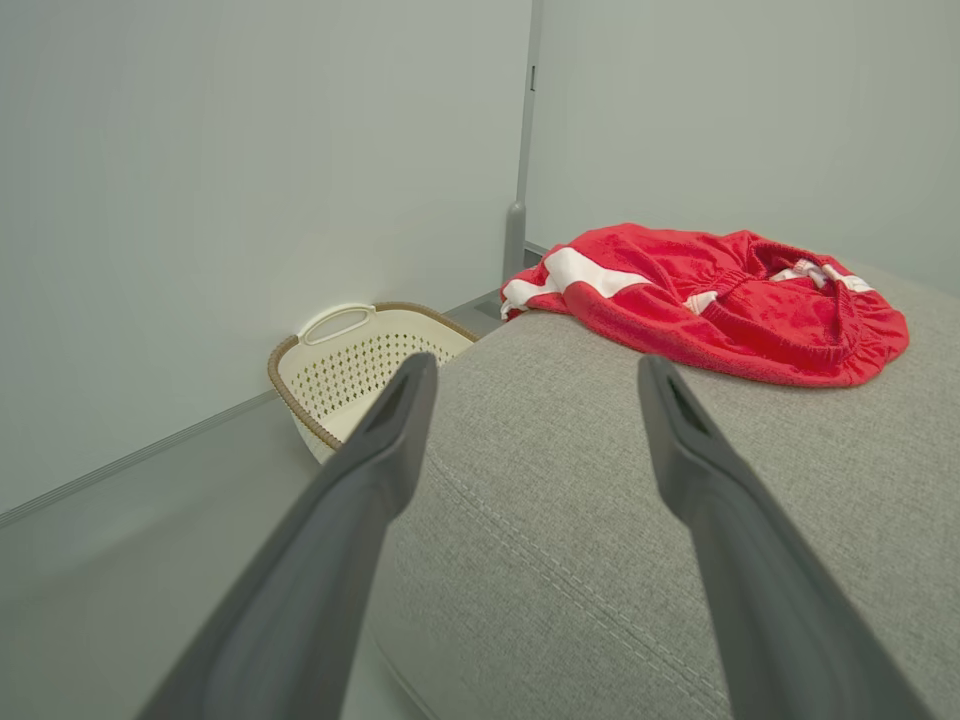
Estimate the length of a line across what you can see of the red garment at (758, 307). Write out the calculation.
Physical span ~ 27.1 cm
Edge pixels: (545, 256), (907, 343)
Apparent span = sqrt((907 - 545)**2 + (343 - 256)**2) = 372 px
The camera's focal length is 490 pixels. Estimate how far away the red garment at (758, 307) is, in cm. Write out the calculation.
Distance = focal length * physical span / apparent span = 490 * 27.1 / 372 = 35.7 cm
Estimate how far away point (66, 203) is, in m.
0.403
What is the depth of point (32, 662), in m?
0.394
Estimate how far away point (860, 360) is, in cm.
31.7
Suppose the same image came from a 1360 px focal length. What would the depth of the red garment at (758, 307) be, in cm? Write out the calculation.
Distance = focal length * physical span / apparent span = 1360 * 27.1 / 372 = 99.1 cm
